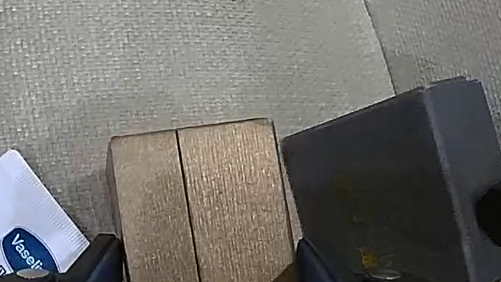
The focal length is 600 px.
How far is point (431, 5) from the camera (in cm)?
27.5
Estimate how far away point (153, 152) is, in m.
0.146
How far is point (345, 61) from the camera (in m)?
0.268
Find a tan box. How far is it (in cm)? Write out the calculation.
Pixel: (199, 200)
Edge pixels: (125, 252), (289, 225)
Size in the image = √((289 - 125)² + (252 - 225)²) = 166 px
Real size ≈ 4.1 cm
Depth = focal length × real size / size in the image = 600 × 4.1 / 166 = 14.8 cm
